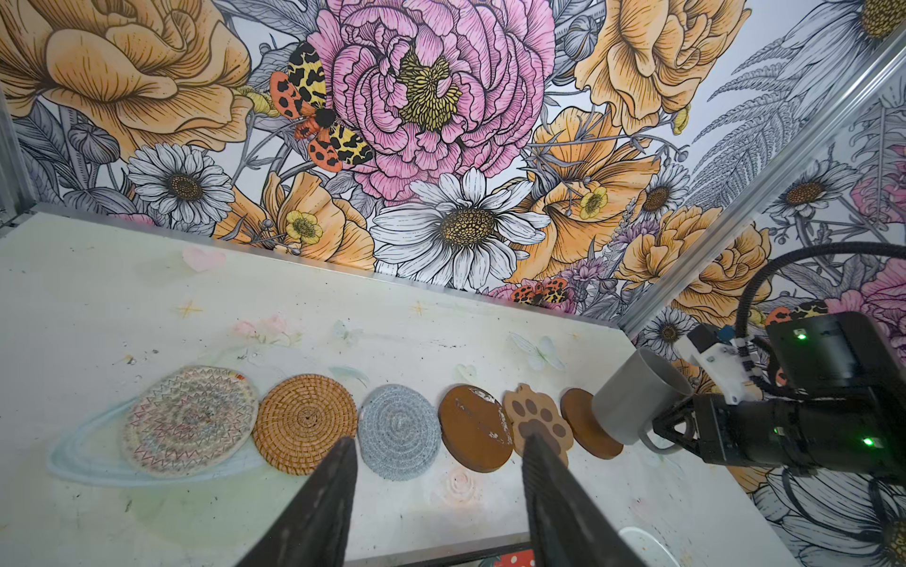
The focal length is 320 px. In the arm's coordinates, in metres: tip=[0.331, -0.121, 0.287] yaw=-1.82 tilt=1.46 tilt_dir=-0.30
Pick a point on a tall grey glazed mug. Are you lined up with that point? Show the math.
Tall grey glazed mug: pixel (637, 399)
Where the gripper would land if it went straight down: below the image
Gap right in the image ≈ 0.362 m
Gap up in the image ≈ 0.220 m
Image right, in the arm's axes = (cos(yaw), sin(yaw)) = (cos(-1.82), sin(-1.82)) = (-0.247, -0.969)
Image up, in the arm's axes = (-sin(yaw), cos(yaw)) = (0.969, -0.247)
Move = gap right · image right + gap up · image up = 0.362 · (-0.247, -0.969) + 0.220 · (0.969, -0.247) = (0.124, -0.405) m
New position = tip + move = (0.331, -0.121) + (0.124, -0.405) = (0.455, -0.526) m
Distance to move = √(0.124² + (-0.405)²) = 0.424 m
Lined up (within 0.02 m)? 0.424 ≥ 0.02, so no
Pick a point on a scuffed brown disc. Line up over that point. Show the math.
Scuffed brown disc: pixel (473, 426)
Where the gripper would land if it went straight down: below the image
Gap right in the image ≈ 0.159 m
Gap up in the image ≈ 0.197 m
Image right, in the arm's axes = (cos(yaw), sin(yaw)) = (cos(-1.82), sin(-1.82)) = (-0.247, -0.969)
Image up, in the arm's axes = (-sin(yaw), cos(yaw)) = (0.969, -0.247)
Move = gap right · image right + gap up · image up = 0.159 · (-0.247, -0.969) + 0.197 · (0.969, -0.247) = (0.152, -0.203) m
New position = tip + move = (0.331, -0.121) + (0.152, -0.203) = (0.483, -0.324) m
Distance to move = √(0.152² + (-0.203)²) = 0.254 m
Lined up already (within 0.02 m)? 0.254 ≥ 0.02, so no
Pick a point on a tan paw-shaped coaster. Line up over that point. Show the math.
Tan paw-shaped coaster: pixel (537, 417)
Where the gripper would land if it went straight down: below the image
Gap right in the image ≈ 0.275 m
Gap up in the image ≈ 0.241 m
Image right, in the arm's axes = (cos(yaw), sin(yaw)) = (cos(-1.82), sin(-1.82)) = (-0.247, -0.969)
Image up, in the arm's axes = (-sin(yaw), cos(yaw)) = (0.969, -0.247)
Move = gap right · image right + gap up · image up = 0.275 · (-0.247, -0.969) + 0.241 · (0.969, -0.247) = (0.166, -0.326) m
New position = tip + move = (0.331, -0.121) + (0.166, -0.326) = (0.497, -0.447) m
Distance to move = √(0.166² + (-0.326)²) = 0.366 m
Lined up already (within 0.02 m)? 0.366 ≥ 0.02, so no
